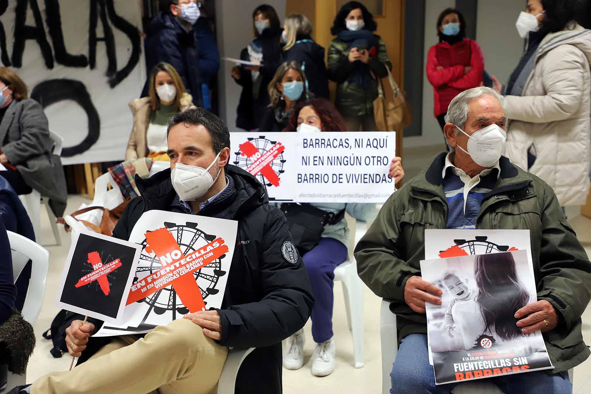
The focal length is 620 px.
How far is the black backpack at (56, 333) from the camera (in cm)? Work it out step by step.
Opposite edges: (61, 309), (60, 357)
Real span: about 25.1 cm
Span in the image = sqrt((61 - 60)^2 + (357 - 309)^2) = 48 px
Distance from the camera = focal length * real span / span in the image = 620 * 25.1 / 48 = 324.2 cm
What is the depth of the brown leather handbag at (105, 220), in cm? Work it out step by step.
Opposite edges: (57, 219), (125, 207)
Real span: about 35.5 cm
Span in the image = sqrt((125 - 57)^2 + (219 - 207)^2) = 69 px
Distance from the camera = focal length * real span / span in the image = 620 * 35.5 / 69 = 319.0 cm
